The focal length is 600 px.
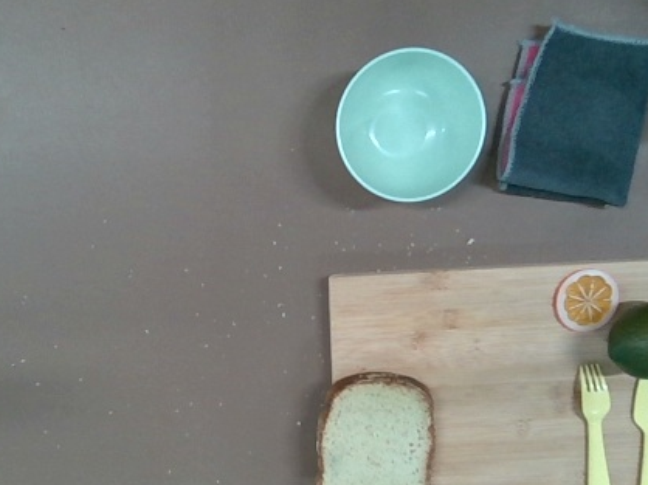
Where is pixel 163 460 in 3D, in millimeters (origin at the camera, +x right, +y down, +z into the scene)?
(-161, 219, 575)

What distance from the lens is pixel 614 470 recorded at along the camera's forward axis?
1.908ft

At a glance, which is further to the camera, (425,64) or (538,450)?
(538,450)

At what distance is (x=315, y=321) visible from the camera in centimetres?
56.7

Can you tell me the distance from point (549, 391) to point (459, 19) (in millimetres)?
346

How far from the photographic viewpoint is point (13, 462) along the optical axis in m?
0.567

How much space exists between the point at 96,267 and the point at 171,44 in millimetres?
212

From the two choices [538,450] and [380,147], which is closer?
[380,147]

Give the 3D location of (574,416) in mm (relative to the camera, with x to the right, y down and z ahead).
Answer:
(237, 165, 574)

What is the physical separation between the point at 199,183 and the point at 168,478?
29.5 centimetres

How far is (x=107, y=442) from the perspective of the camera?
569mm

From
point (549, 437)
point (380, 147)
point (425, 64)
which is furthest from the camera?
point (549, 437)

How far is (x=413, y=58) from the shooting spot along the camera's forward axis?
0.494 metres

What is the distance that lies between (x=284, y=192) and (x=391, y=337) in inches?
6.49

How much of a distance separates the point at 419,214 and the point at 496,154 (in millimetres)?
86

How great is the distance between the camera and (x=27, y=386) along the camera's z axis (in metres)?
0.558

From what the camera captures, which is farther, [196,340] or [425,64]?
[196,340]

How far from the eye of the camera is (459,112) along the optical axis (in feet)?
1.670

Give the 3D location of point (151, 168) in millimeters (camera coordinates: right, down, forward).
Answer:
(-157, -67, 539)

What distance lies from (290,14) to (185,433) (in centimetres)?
40.1

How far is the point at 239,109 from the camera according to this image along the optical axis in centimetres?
53.7

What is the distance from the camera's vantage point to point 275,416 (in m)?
0.576

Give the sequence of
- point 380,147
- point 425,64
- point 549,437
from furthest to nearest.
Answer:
point 549,437
point 380,147
point 425,64
